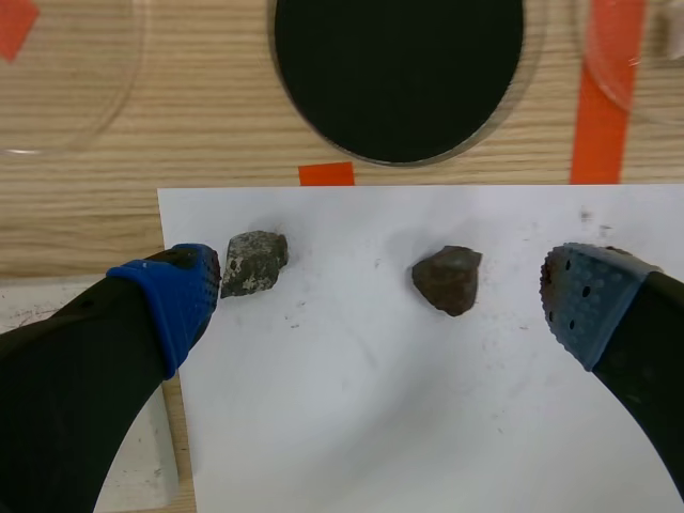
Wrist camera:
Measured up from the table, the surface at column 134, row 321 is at 8cm.
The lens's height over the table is 16cm.
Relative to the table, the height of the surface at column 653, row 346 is 9cm.
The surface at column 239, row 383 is 0cm above the table.
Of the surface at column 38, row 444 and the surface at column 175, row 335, the surface at column 175, row 335 is lower.
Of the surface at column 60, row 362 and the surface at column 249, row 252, the surface at column 60, row 362 is higher.
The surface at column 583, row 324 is 7cm above the table.
